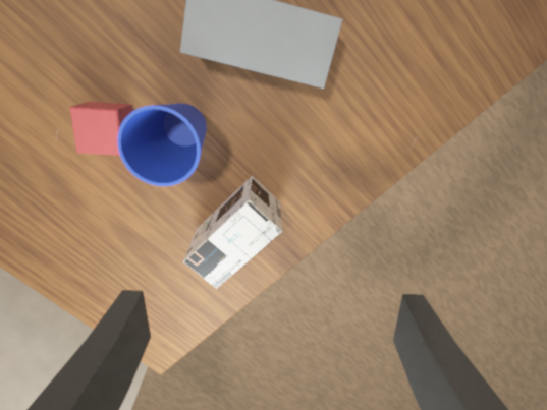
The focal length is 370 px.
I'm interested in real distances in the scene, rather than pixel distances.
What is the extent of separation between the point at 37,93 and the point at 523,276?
1.756m

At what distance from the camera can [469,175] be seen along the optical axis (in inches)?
53.42

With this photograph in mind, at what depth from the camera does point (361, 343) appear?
5.409 ft

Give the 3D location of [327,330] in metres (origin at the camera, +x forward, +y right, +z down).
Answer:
(1.618, 0.237, 0.554)

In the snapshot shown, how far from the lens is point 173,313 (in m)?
0.546

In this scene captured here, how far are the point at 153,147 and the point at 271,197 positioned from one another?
150 millimetres

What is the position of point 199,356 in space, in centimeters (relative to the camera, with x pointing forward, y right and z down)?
(166.7, -33.9, 69.1)

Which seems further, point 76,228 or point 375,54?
point 76,228

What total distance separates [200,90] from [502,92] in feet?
1.148

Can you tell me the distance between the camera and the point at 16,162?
0.458 m

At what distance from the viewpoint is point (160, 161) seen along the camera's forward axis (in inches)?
15.53

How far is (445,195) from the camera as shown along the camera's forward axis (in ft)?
4.547

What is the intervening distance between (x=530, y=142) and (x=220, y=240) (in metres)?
1.353

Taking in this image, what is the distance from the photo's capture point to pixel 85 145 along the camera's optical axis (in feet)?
1.321

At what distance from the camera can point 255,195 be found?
1.361ft

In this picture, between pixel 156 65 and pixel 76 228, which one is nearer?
pixel 156 65
